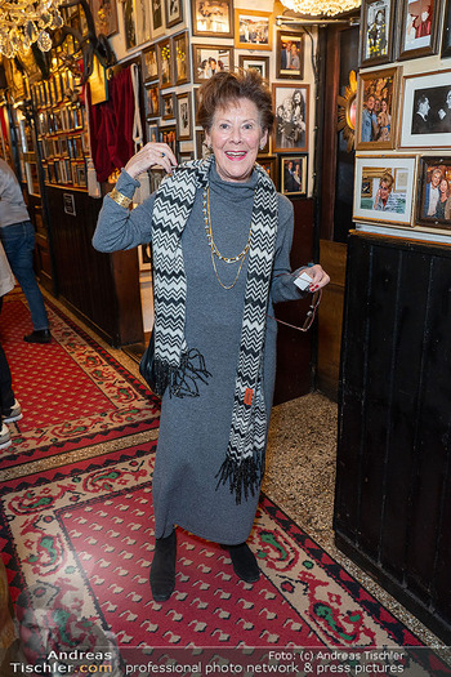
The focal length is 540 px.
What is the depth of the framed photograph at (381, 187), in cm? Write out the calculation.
Edges: (385, 156), (385, 223)
Actual span ~ 20.1 cm
Span in pixels = 223 - 156 = 67 px
Depth = focal length * actual span / span in pixels = 540 * 20.1 / 67 = 162.0 cm
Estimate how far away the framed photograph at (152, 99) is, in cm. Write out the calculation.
Edges: (151, 84), (152, 117)
Actual span ~ 18.6 cm
Span in pixels = sqrt((152 - 151)**2 + (117 - 84)**2) = 33 px
Depth = focal length * actual span / span in pixels = 540 * 18.6 / 33 = 304.4 cm
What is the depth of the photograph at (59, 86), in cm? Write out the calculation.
Edges: (58, 73), (59, 102)
Actual span ~ 25.8 cm
Span in pixels = sqrt((59 - 58)**2 + (102 - 73)**2) = 29 px
Depth = focal length * actual span / span in pixels = 540 * 25.8 / 29 = 480.4 cm
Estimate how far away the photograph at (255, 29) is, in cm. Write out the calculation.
Edges: (254, 10), (254, 49)
Actual span ~ 19.9 cm
Span in pixels = 49 - 10 = 39 px
Depth = focal length * actual span / span in pixels = 540 * 19.9 / 39 = 275.5 cm
